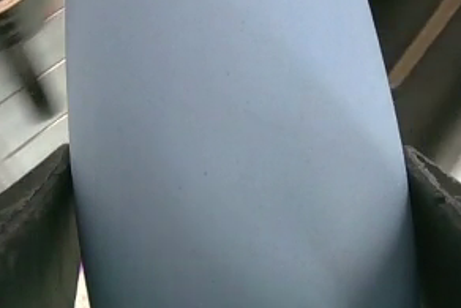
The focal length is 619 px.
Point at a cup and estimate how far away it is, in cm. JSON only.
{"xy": [239, 161], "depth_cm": 10.2}
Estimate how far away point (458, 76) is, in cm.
32.3
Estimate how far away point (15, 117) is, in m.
0.414
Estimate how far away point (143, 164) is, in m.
0.106
